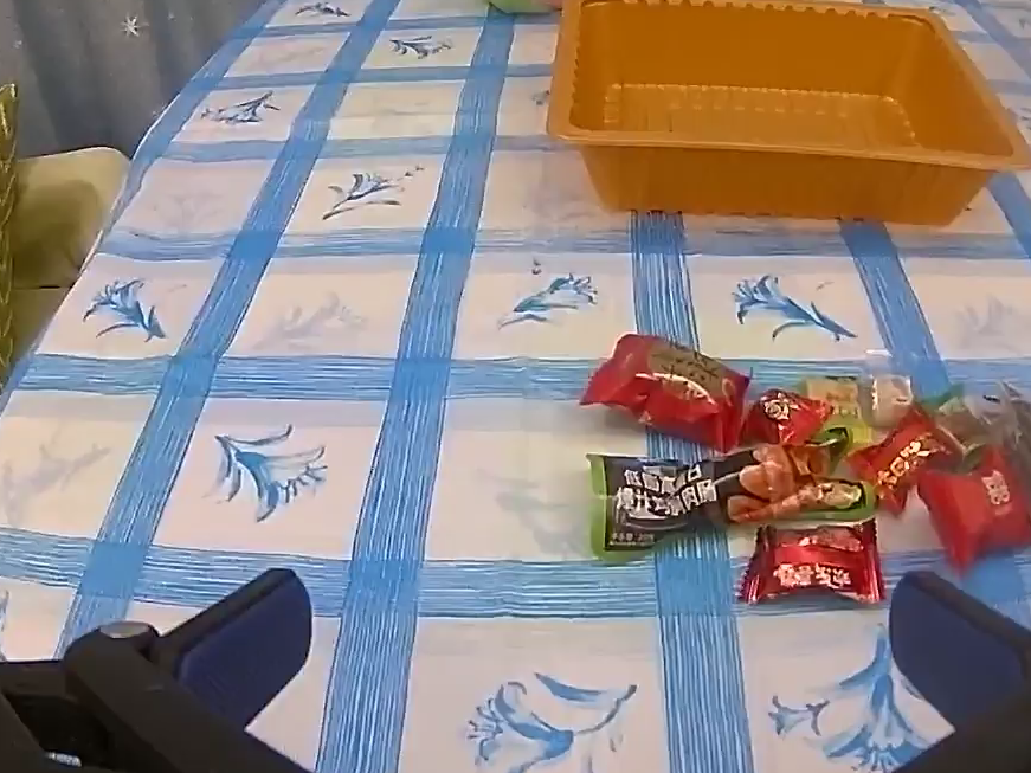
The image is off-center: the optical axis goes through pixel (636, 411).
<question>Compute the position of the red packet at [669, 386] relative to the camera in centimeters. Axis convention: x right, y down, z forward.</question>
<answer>(2.8, 1.0, 36.0)</answer>
